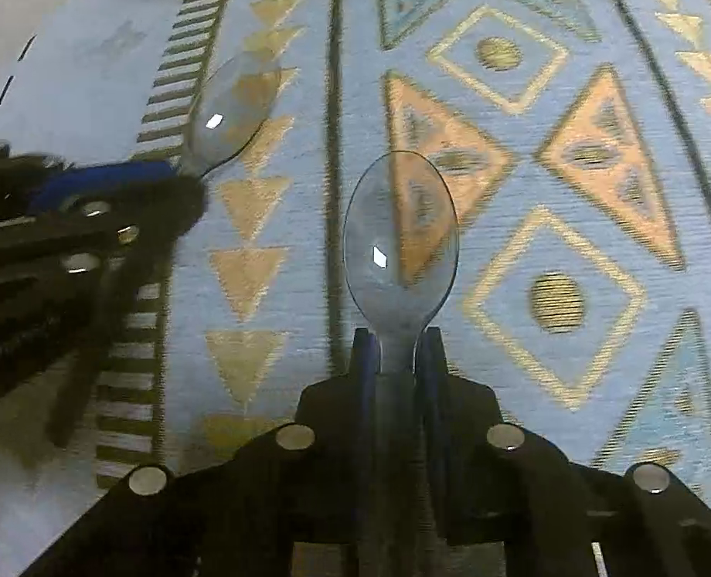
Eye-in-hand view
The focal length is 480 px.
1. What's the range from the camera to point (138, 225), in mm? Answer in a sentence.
The estimated depth of point (138, 225) from the camera is 126 mm.
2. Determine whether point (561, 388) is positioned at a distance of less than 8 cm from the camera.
no
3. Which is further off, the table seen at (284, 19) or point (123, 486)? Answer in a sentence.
Comparing the table seen at (284, 19) with point (123, 486), the object at greater depth is the table seen at (284, 19).
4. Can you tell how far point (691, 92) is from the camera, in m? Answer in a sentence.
From where the picture was taken, point (691, 92) is about 0.143 m away.
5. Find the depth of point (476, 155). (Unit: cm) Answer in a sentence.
The range from the camera to point (476, 155) is 15.1 cm.
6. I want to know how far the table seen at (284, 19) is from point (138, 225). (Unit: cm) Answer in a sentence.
The segment joining the table seen at (284, 19) and point (138, 225) has a length of 12.8 cm.
